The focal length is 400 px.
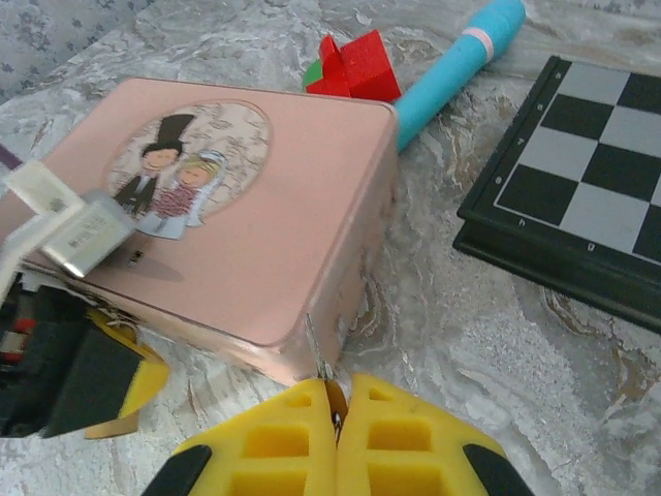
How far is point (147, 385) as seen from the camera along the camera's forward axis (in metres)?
0.23

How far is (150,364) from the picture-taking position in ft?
0.75

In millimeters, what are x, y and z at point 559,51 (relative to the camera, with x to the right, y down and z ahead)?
(222, -192, 389)

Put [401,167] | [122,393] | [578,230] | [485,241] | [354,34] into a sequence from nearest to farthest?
[122,393]
[578,230]
[485,241]
[401,167]
[354,34]

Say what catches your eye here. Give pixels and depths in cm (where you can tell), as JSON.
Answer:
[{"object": "pink picture box", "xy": [238, 207], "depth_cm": 23.3}, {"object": "key", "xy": [321, 364]}]

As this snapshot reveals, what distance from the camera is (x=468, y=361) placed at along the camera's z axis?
251mm

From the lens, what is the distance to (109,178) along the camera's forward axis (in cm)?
26.8

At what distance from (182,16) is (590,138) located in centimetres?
54.8

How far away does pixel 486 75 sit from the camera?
0.39 metres

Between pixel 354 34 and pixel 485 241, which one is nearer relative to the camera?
pixel 485 241

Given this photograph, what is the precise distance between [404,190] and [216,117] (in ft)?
0.51

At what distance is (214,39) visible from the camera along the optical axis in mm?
514

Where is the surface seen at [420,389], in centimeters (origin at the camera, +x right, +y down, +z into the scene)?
(5.5, 8.7, 24.8)

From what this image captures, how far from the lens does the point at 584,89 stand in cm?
30.1

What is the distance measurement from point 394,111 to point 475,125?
0.449 feet

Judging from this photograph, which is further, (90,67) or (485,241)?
(90,67)

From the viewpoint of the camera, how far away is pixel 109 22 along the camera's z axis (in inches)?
24.40

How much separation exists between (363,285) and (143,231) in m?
0.14
